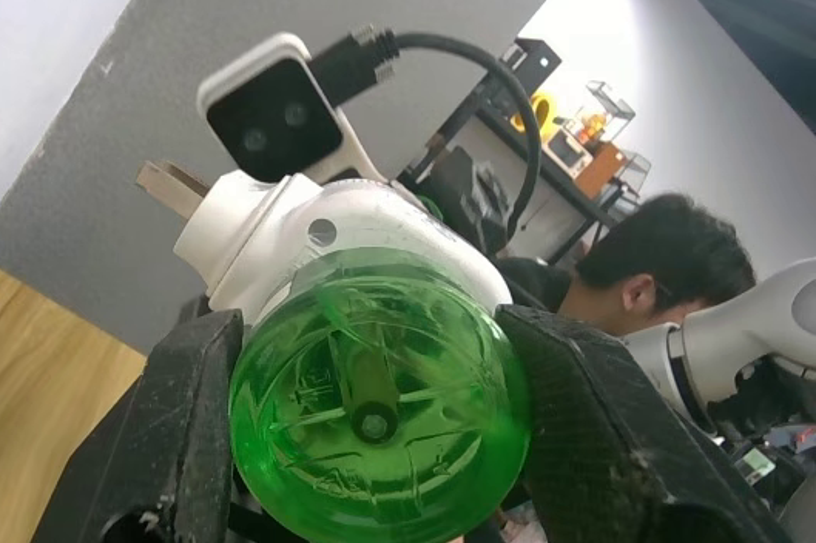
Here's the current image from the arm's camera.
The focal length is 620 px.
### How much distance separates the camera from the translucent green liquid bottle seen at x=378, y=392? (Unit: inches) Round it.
4 in

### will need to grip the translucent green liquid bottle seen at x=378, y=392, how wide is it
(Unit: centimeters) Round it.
4 cm

